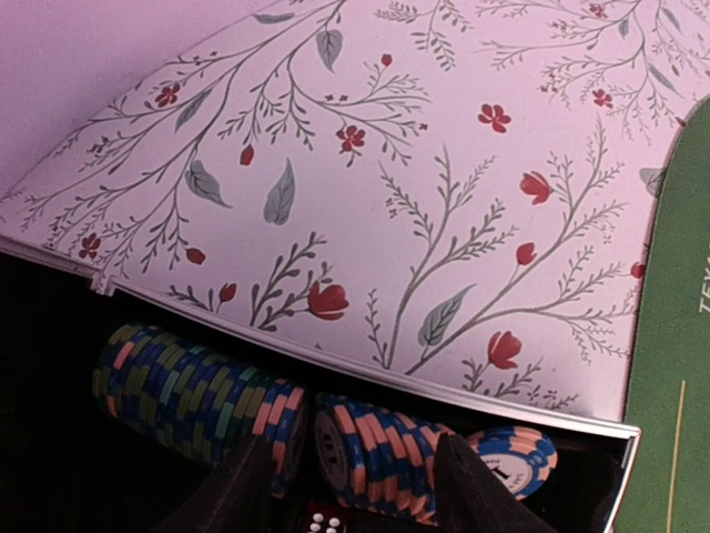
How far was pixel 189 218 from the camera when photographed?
0.532 ft

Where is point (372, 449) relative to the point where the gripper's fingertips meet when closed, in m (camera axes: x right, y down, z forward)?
(0.005, 0.002, 0.006)

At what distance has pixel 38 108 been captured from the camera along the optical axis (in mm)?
153

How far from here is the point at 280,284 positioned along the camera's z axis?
15.2 cm

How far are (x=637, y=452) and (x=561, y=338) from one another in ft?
0.231

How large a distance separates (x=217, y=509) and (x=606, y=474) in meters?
0.122

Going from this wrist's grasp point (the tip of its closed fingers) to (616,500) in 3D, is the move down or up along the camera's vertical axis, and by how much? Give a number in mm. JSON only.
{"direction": "down", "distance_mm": 31}

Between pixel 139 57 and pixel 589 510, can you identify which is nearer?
pixel 589 510

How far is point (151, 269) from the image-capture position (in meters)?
0.157

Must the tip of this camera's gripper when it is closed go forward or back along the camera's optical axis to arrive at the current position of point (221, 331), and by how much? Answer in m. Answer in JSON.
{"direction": "forward", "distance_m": 0.027}

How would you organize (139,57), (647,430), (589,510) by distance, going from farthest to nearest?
1. (139,57)
2. (647,430)
3. (589,510)

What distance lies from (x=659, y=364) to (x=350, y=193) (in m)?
0.165

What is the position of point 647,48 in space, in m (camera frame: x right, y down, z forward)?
(0.202, -0.146, 0.176)

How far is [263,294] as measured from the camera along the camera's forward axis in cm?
15.2

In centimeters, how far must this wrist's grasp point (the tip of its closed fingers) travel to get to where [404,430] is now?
1.8

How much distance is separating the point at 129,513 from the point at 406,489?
125 millimetres

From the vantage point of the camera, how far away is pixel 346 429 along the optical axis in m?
0.103

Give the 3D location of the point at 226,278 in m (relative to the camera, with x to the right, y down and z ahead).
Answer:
(-0.053, 0.007, 0.154)

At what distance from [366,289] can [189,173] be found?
10.1cm

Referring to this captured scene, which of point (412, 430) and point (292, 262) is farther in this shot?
point (292, 262)

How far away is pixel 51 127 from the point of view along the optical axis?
0.169 meters

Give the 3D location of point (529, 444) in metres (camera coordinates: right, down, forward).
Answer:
(0.057, 0.058, 0.102)

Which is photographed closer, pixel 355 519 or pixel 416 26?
pixel 355 519

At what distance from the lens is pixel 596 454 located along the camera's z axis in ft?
0.334

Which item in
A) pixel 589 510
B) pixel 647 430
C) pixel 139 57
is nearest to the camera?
pixel 589 510

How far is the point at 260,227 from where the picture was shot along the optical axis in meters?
0.159
